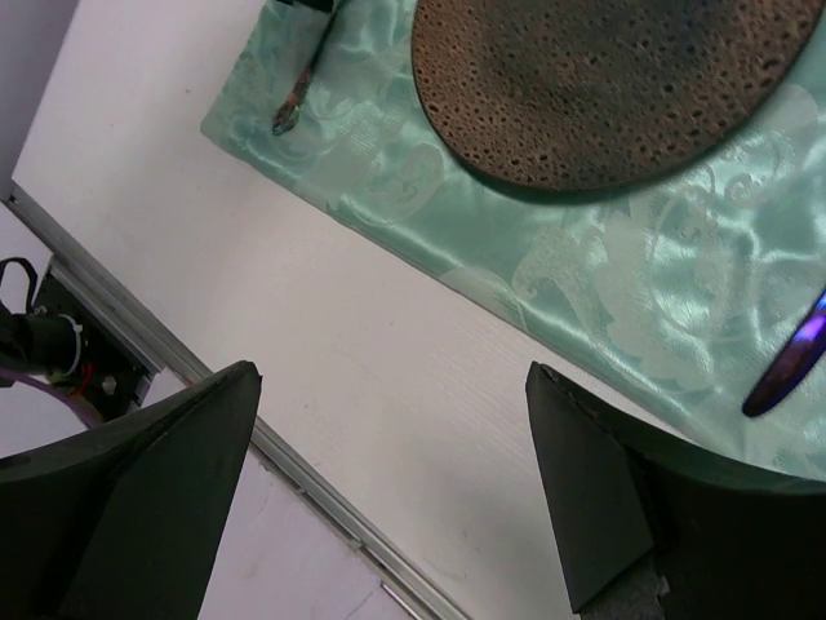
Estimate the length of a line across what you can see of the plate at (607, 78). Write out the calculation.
True size: about 21.1 cm
Edge pixels: (418, 96), (768, 96)
Size in pixels = 768 - 418 = 350 px
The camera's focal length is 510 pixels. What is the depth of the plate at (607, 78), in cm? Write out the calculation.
Depth = focal length * true size / size in pixels = 510 * 21.1 / 350 = 30.7 cm
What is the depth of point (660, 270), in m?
0.299
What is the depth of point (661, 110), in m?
0.299
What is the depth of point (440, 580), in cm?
34.9
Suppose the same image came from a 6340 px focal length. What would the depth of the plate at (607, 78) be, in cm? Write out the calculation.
Depth = focal length * true size / size in pixels = 6340 * 21.1 / 350 = 382.2 cm
